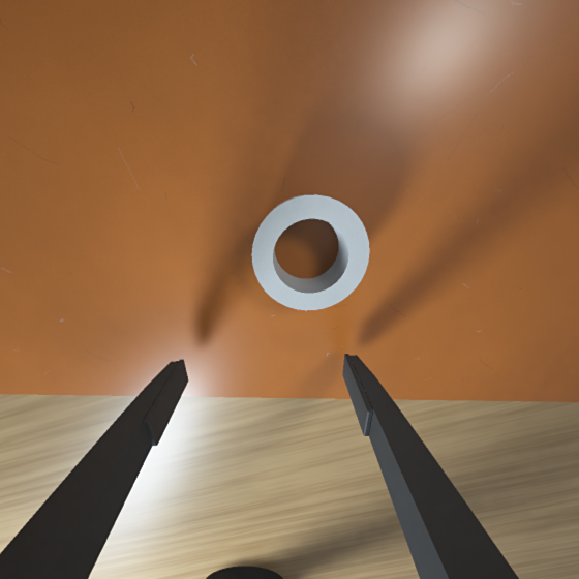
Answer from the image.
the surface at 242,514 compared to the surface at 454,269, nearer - The surface at 454,269.
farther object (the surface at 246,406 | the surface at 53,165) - The surface at 246,406.
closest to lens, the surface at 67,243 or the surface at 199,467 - The surface at 67,243.
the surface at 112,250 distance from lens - 113 mm.
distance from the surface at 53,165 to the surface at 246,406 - 160 mm.
